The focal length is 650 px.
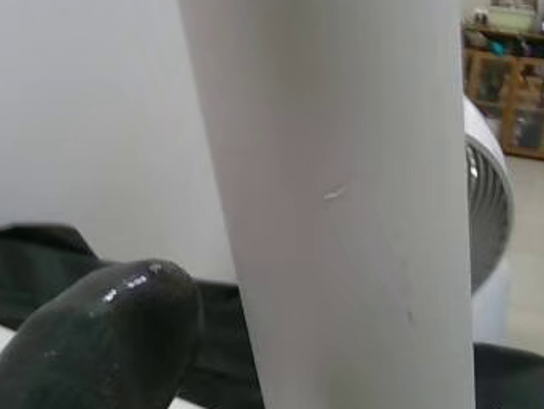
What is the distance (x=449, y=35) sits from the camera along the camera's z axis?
7.9cm

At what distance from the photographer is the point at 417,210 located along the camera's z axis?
0.273ft

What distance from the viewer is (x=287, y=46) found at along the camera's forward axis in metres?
0.073

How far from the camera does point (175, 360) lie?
0.300ft

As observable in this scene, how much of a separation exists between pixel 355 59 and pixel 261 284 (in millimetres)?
34

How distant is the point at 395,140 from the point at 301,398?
0.042m

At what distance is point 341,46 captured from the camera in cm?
7.2

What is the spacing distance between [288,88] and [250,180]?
14 mm

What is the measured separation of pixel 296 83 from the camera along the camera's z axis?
74mm

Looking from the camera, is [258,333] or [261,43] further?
[258,333]

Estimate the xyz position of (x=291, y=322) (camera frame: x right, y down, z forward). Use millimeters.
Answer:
(3, 16, 90)

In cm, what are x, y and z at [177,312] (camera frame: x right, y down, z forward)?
(-1.3, 1.5, 9.2)

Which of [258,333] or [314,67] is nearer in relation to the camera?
[314,67]

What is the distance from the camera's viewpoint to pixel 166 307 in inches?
3.54

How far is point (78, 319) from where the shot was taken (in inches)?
2.96

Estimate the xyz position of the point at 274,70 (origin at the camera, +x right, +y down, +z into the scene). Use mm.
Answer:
(0, -15, 75)

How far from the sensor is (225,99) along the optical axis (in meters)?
0.080

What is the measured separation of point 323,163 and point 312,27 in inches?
0.62

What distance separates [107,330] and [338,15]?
4.4 centimetres
